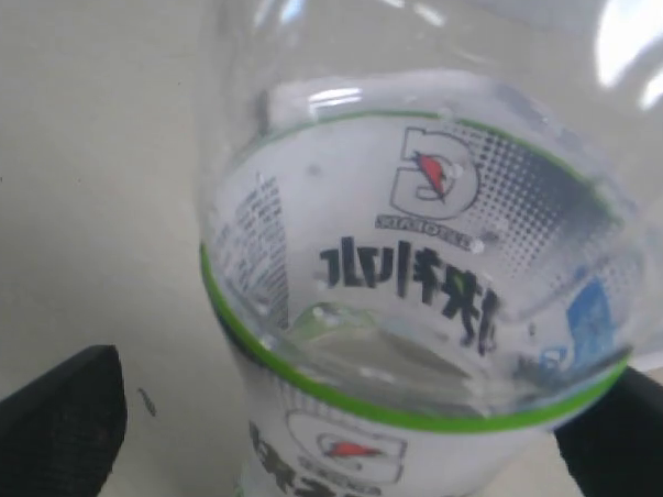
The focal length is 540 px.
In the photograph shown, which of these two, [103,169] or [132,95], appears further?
[132,95]

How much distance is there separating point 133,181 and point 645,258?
0.870 feet

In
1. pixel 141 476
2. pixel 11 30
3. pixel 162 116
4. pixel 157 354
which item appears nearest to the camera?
pixel 141 476

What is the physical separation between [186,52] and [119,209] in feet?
0.531

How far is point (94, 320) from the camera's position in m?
0.229

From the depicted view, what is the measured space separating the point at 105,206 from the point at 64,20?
21.1cm

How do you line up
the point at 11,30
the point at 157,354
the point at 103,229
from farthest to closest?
the point at 11,30
the point at 103,229
the point at 157,354

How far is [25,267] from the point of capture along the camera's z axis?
0.244 m

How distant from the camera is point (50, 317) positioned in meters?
0.228

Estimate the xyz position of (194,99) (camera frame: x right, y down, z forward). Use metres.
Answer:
(-0.088, -0.095, 0.345)

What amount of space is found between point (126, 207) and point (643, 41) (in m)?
0.364

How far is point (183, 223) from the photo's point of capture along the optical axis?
10.64 inches

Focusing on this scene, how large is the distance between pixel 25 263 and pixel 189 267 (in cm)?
7.2

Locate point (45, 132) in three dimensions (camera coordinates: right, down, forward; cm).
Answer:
(-16.2, -6.6, 31.0)

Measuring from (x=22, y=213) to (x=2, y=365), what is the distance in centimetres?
8.5

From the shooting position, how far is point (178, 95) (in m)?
0.346

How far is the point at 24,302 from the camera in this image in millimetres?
232

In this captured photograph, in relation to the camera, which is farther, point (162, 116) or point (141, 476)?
point (162, 116)

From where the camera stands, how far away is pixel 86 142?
0.307 meters

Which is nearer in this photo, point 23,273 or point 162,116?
point 23,273

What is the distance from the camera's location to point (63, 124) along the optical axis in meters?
0.316

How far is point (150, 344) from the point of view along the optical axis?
223 mm

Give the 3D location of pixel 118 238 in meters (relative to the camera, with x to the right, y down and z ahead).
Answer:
(-0.102, -0.005, 0.261)
